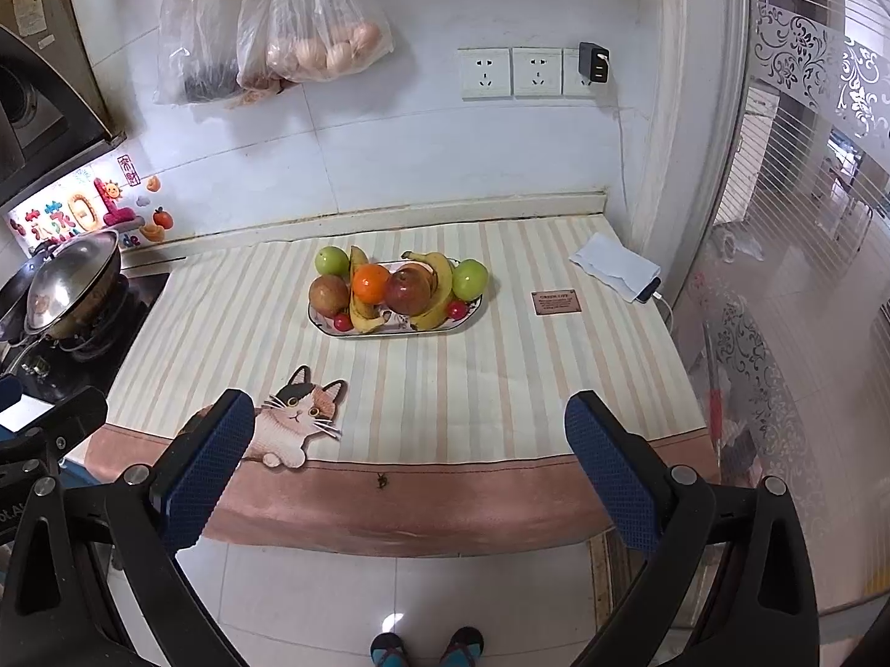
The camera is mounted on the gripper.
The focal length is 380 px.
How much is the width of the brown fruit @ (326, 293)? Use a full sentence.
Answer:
The width across the brown fruit @ (326, 293) works out to 6.1 centimetres.
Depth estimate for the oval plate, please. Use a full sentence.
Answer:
From the look of it, the oval plate is 56.9 centimetres from the camera.
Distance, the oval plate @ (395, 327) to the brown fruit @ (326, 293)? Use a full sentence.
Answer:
The oval plate @ (395, 327) and the brown fruit @ (326, 293) sit about 11.6 centimetres from each other.
